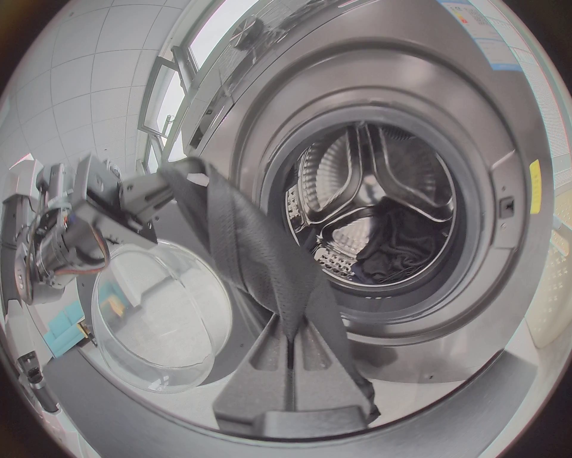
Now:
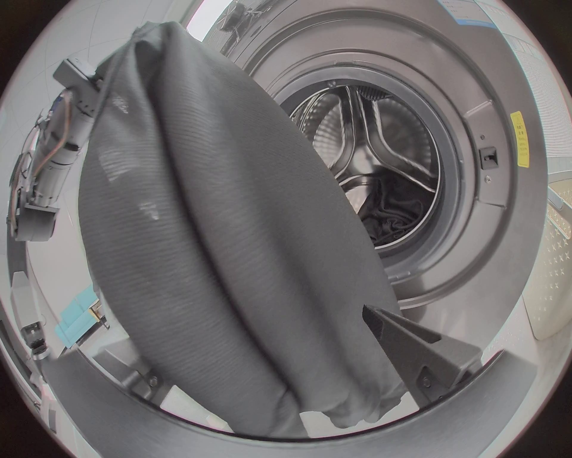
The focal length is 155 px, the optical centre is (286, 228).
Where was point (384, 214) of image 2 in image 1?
[395, 251]
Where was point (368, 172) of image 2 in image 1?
[373, 203]
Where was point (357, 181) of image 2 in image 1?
[363, 213]
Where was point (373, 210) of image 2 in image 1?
[383, 246]
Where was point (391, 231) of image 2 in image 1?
[402, 268]
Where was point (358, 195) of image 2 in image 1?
[364, 227]
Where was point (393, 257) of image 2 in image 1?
[406, 295]
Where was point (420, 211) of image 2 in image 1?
[431, 248]
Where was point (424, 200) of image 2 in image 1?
[434, 235]
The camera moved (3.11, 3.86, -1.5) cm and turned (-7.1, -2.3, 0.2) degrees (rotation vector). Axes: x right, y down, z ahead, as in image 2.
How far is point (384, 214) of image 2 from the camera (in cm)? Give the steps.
Match in image 1: (395, 251)
Lens distortion: too large to triangulate
Depth ~ 27.4 cm
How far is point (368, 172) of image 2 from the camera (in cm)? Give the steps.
Match in image 1: (373, 203)
Lens distortion: too large to triangulate
Depth ~ 40.4 cm
